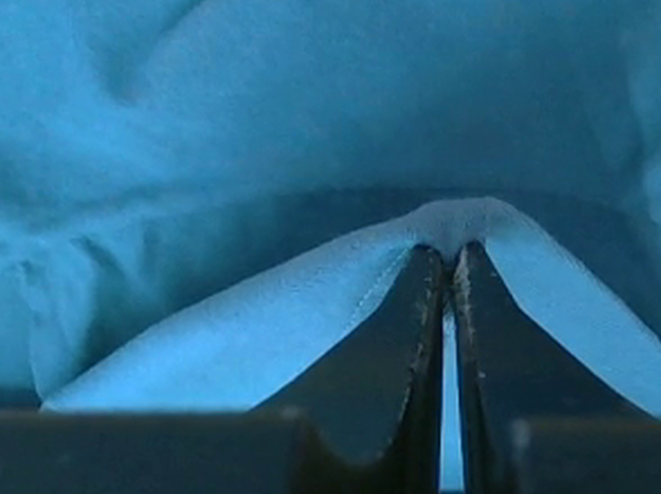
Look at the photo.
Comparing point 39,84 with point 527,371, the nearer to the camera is point 527,371.
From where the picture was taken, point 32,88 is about twenty-five centimetres away.
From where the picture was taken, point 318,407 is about eight centimetres away.
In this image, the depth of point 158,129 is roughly twenty-three centimetres.
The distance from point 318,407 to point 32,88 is nineteen centimetres.
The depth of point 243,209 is twenty-five centimetres.
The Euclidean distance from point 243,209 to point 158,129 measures three centimetres.
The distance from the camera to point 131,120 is twenty-three centimetres.
